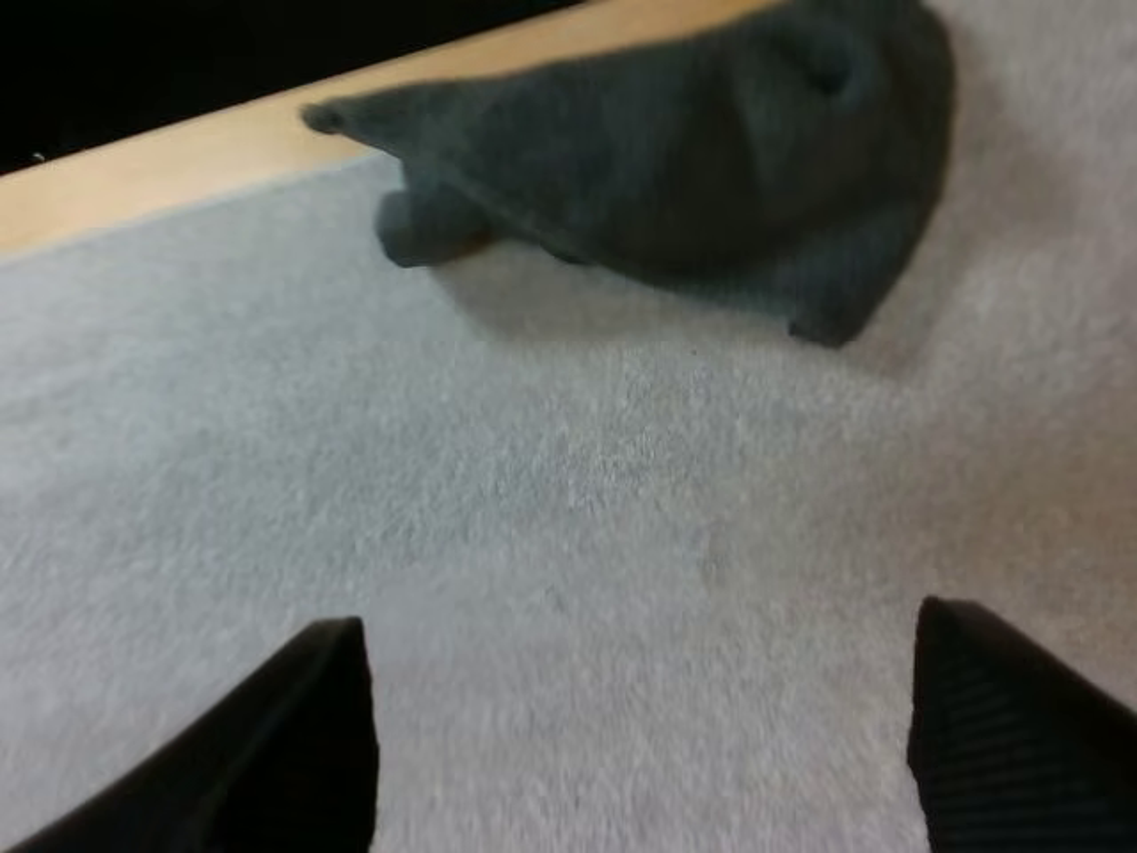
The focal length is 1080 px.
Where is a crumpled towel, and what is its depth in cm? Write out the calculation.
Pixel: (693, 150)
Opposite edges: (402, 173), (946, 173)
Apparent size = 946 - 402 = 544 px
Physical size: about 24.5 cm
Depth = focal length * physical size / apparent size = 1080 * 24.5 / 544 = 48.6 cm
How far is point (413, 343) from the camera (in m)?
0.511
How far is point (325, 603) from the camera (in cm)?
46.5
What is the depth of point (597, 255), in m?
0.456
